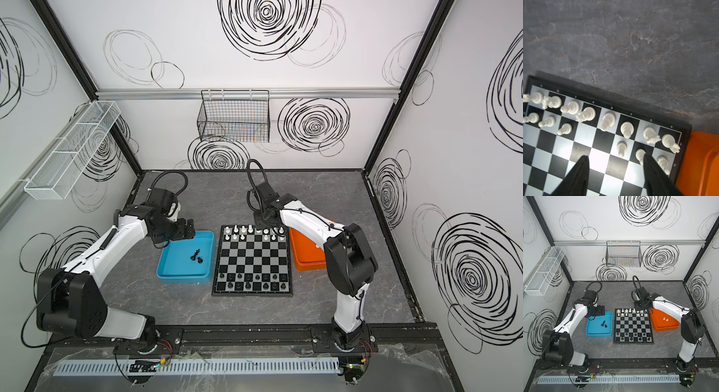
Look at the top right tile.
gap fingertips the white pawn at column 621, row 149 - 7cm
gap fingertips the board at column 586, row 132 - 10cm
